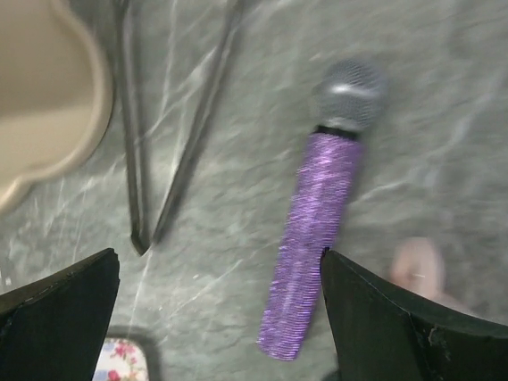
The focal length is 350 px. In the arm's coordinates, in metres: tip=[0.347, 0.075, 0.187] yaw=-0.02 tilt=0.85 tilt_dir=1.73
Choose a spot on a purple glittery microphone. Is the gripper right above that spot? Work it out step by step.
Purple glittery microphone: at (314, 232)
Where the gripper would land: (265, 225)
Error right in the picture ≈ 0.042 m
Error up in the picture ≈ -0.002 m
Picture right, in the arm's axes = (cos(yaw), sin(yaw)) = (cos(-0.02), sin(-0.02)) = (1.000, -0.020)
Picture up, in the arm's axes = (-sin(yaw), cos(yaw)) = (0.020, 1.000)
Move = error right × picture right + error up × picture up = 0.042 × (1.000, -0.020) + (-0.002) × (0.020, 1.000) = (0.042, -0.003) m
Goal = tip + move = (0.347, 0.075) + (0.042, -0.003) = (0.389, 0.072) m
Distance to move = √(0.042² + (-0.003)²) = 0.042 m
Lined up (within 0.02 m)? 0.042 ≥ 0.02, so no
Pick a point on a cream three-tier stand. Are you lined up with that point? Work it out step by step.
Cream three-tier stand: at (12, 117)
Where the gripper would land: (265, 225)
Error right in the picture ≈ -0.243 m
Error up in the picture ≈ 0.104 m
Picture right, in the arm's axes = (cos(yaw), sin(yaw)) = (cos(-0.02), sin(-0.02)) = (1.000, -0.020)
Picture up, in the arm's axes = (-sin(yaw), cos(yaw)) = (0.020, 1.000)
Move = error right × picture right + error up × picture up = -0.243 × (1.000, -0.020) + 0.104 × (0.020, 1.000) = (-0.241, 0.109) m
Goal = tip + move = (0.347, 0.075) + (-0.241, 0.109) = (0.106, 0.184) m
Distance to move = √((-0.241)² + 0.109²) = 0.265 m
Lined up (within 0.02 m)? 0.265 ≥ 0.02, so no
